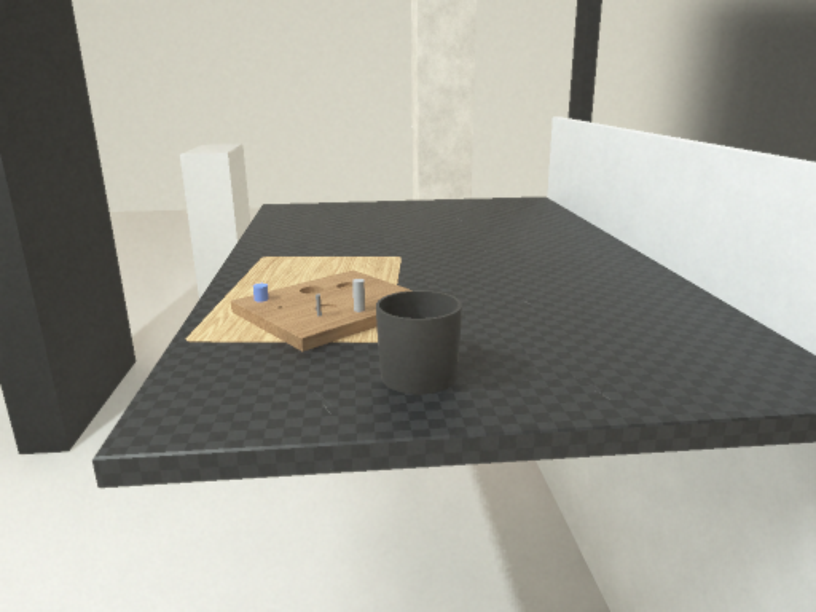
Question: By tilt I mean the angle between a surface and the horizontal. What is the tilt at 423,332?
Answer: approximately 89 deg

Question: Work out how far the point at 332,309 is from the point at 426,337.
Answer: approximately 0.225 m

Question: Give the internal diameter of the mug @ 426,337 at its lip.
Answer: approximately 0.075 m

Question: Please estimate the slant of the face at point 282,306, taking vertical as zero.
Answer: approximately 90 deg

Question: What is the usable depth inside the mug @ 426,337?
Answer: approximately 0.068 m

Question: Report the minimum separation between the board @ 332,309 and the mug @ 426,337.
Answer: approximately 0.077 m

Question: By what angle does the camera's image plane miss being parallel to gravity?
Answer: approximately 20 deg

